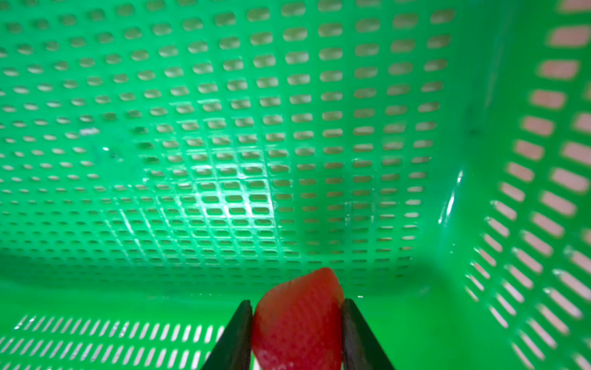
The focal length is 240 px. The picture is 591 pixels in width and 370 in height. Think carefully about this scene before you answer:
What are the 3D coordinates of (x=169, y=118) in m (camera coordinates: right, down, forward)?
(-0.053, -0.026, 0.099)

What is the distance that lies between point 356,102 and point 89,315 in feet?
0.67

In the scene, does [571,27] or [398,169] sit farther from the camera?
[398,169]

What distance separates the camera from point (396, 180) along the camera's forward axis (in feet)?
0.34

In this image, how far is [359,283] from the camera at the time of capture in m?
0.14

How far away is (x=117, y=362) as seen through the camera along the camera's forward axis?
137mm

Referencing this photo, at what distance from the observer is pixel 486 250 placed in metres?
0.10

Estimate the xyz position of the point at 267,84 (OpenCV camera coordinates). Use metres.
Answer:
(-0.011, -0.036, 0.089)

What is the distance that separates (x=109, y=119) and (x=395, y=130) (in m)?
0.12

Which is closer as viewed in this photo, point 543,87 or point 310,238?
point 543,87

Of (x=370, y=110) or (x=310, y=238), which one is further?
(x=310, y=238)

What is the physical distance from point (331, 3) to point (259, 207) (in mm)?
82

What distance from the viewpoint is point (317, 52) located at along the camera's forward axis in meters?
0.08

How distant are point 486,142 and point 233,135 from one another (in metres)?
0.10

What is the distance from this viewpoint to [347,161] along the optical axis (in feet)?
0.33

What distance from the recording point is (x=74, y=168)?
0.12m

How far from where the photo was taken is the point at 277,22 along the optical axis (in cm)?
8.0
